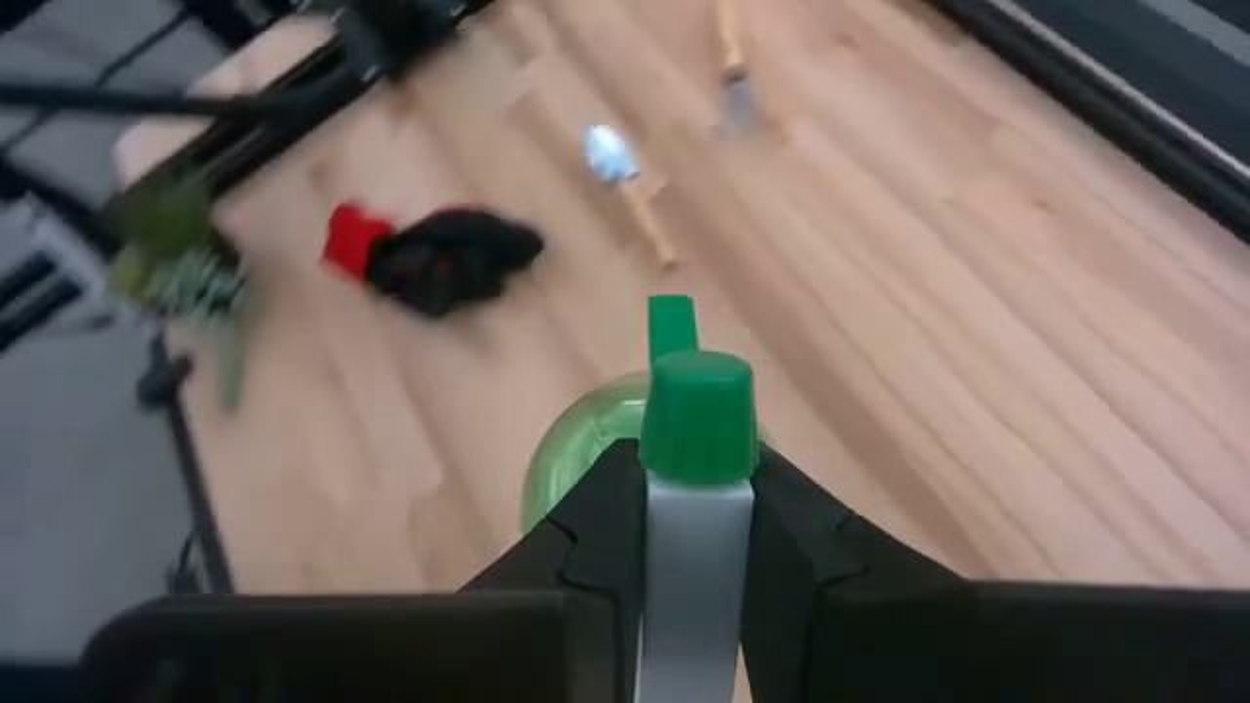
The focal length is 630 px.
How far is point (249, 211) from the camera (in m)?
0.637
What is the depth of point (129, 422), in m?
1.772
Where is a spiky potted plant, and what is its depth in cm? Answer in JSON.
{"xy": [180, 274], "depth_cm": 53.1}
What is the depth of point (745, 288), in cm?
46.7
